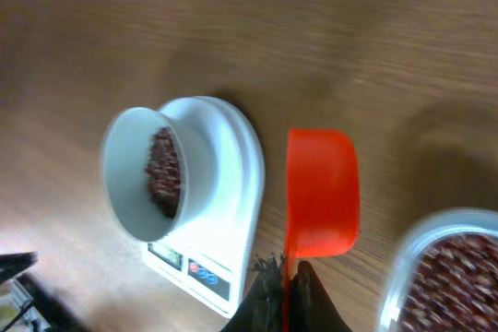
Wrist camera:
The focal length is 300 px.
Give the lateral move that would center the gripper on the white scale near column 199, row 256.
Left: 0.102 meters.
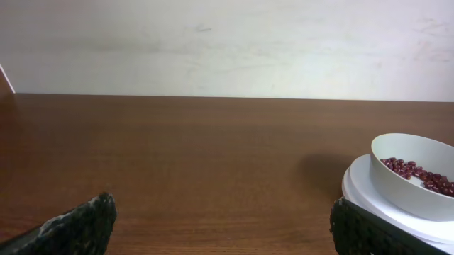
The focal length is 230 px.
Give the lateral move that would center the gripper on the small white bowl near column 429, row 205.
Right: 0.204 meters.
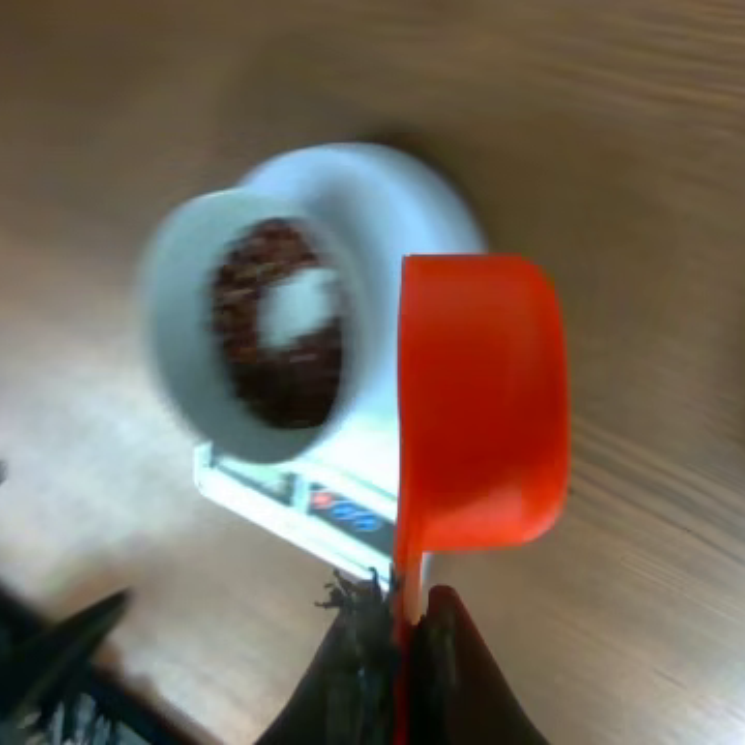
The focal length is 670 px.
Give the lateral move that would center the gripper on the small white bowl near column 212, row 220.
Left: 0.095 meters.
